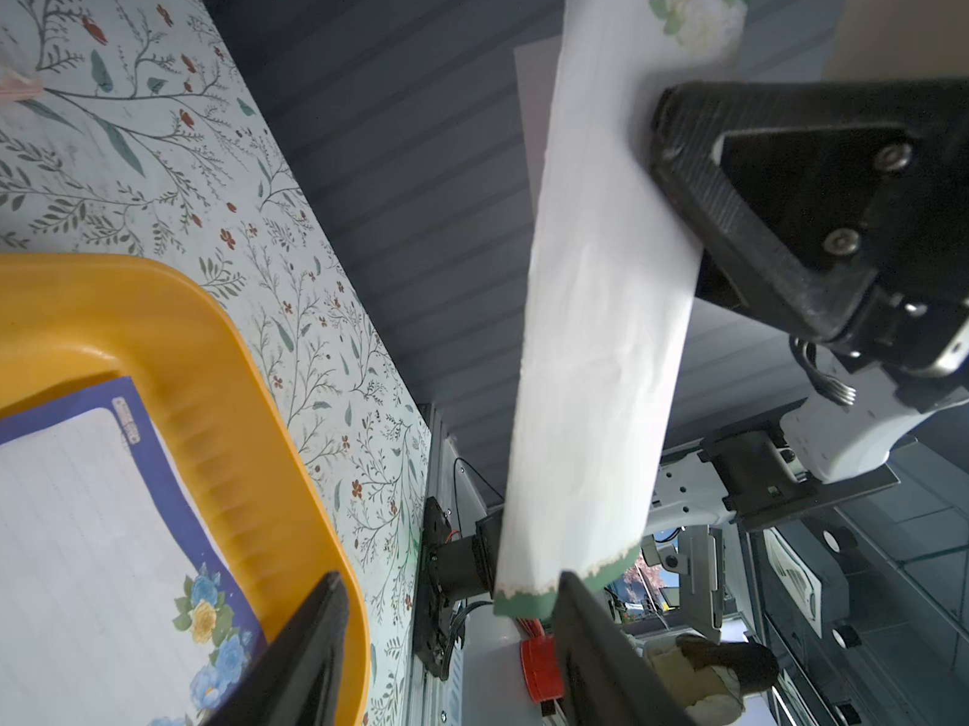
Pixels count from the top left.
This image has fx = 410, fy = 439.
* **TCP lateral offset to the paper at x=613, y=258:** right: 4 centimetres
* **Camera frame vertical offset sign from the gripper axis for the paper at x=613, y=258:** up
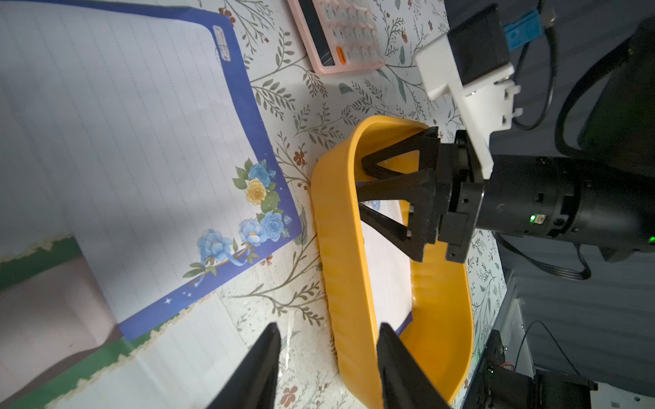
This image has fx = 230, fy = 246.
* **TCP lateral offset to the pink calculator:** right: 1 centimetre
* **Camera frame vertical offset sign from the gripper axis for the pink calculator:** up
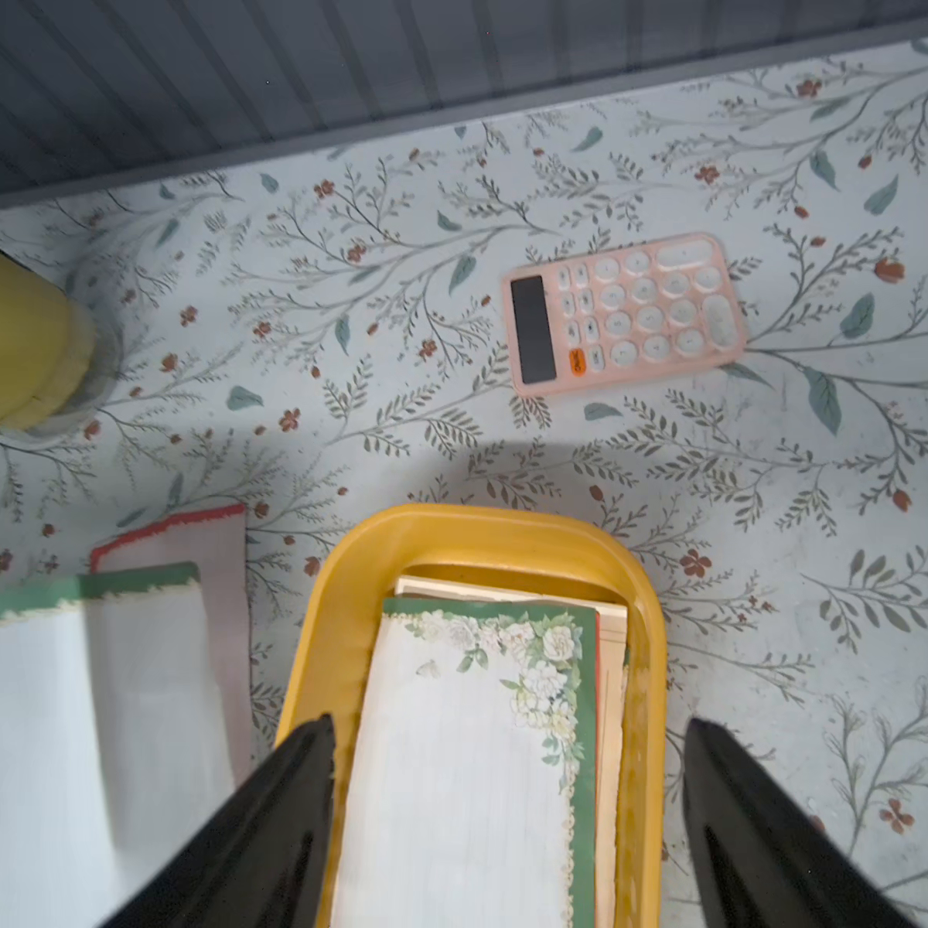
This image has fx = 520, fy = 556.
* **TCP lateral offset to the pink calculator:** right: 7 centimetres
* **Camera frame vertical offset sign from the gripper axis for the stationery paper at x=467, y=836:** down
